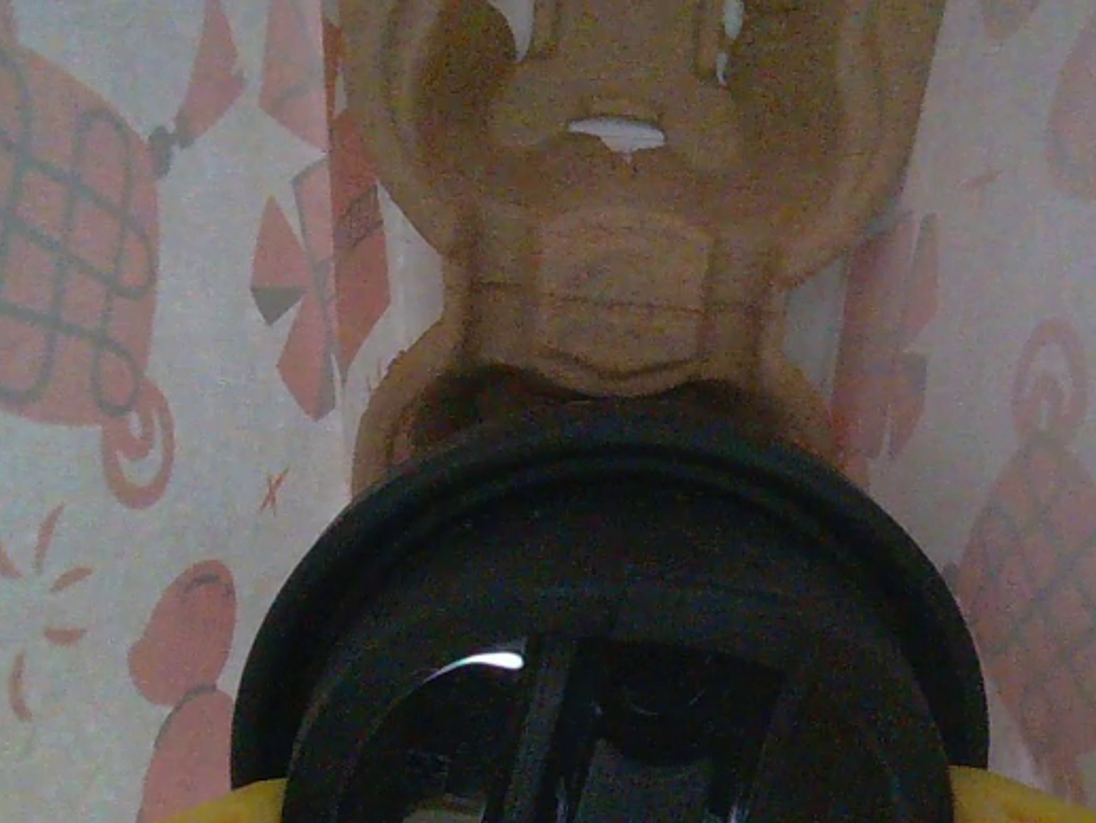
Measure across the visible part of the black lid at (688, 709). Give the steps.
Actual size: about 8.4 cm
Endpoints: (235, 713), (982, 707)
Size in pixels = sqrt((982 - 235)^2 + (713 - 707)^2) = 747 px
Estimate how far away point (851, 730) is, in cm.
7.8
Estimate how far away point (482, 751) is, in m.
0.078
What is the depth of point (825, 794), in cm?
8.0
